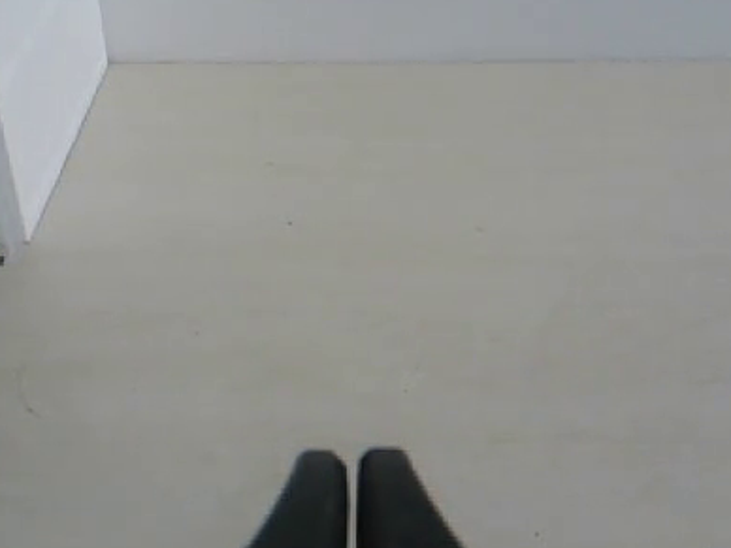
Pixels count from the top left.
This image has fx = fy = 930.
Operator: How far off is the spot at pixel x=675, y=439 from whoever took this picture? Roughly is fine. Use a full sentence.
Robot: Along the camera's viewing axis, the spot at pixel x=675, y=439 is 37 cm out.
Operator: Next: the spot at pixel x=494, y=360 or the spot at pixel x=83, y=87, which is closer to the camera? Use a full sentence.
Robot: Weighing the spot at pixel x=494, y=360 against the spot at pixel x=83, y=87 for camera distance, the nearer is the spot at pixel x=494, y=360.
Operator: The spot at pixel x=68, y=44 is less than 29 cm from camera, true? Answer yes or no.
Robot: no
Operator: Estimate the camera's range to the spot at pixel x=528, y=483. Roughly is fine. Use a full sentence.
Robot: The distance between the camera and the spot at pixel x=528, y=483 comes out to 35 cm.
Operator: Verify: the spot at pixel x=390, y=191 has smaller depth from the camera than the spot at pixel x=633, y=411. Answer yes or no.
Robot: no
